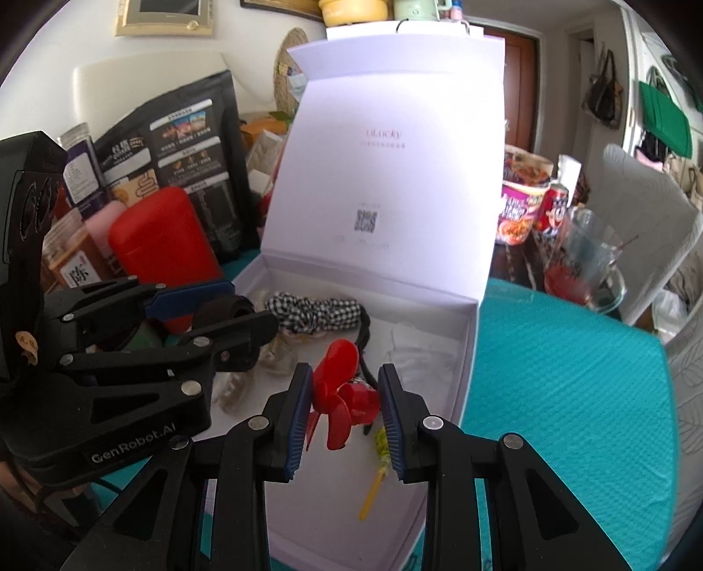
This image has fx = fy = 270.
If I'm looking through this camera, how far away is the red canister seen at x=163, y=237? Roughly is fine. 20 centimeters
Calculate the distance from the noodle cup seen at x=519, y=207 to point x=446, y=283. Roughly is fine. 22 centimeters
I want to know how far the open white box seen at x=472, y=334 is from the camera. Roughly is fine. 18 centimeters
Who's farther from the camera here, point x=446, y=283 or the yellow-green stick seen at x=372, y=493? point x=446, y=283
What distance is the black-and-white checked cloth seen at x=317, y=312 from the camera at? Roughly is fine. 23 centimeters
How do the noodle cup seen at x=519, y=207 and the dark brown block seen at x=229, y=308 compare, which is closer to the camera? the dark brown block
